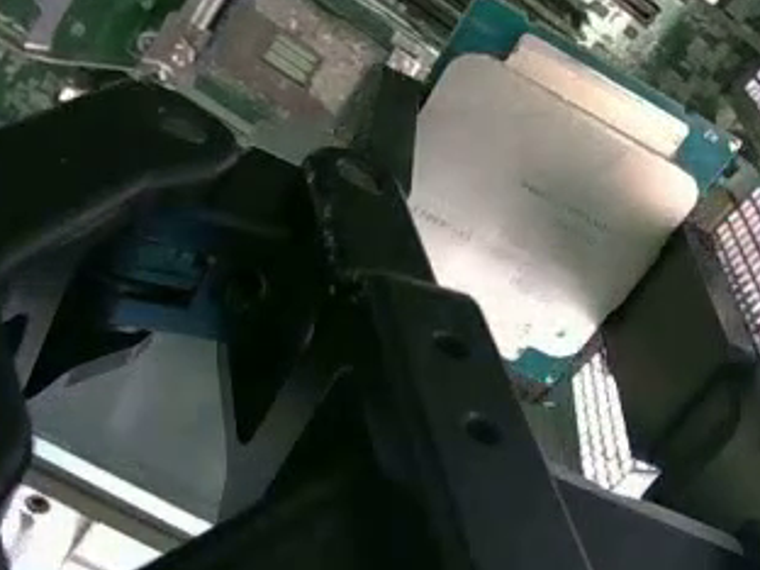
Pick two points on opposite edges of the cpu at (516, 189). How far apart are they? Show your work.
Actual size ≈ 4.1 cm
Edges: (415, 127), (646, 269)
Size in pixels = √((646 - 415)² + (269 - 127)²) = 271 px
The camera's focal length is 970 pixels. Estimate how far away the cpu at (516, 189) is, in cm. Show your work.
Depth = focal length × actual size / size in pixels = 970 × 4.1 / 271 = 14.7 cm
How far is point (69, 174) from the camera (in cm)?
9.0
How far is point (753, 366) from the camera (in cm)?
12.2
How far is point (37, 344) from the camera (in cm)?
9.0
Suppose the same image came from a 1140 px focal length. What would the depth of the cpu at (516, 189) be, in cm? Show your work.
Depth = focal length × actual size / size in pixels = 1140 × 4.1 / 271 = 17.2 cm
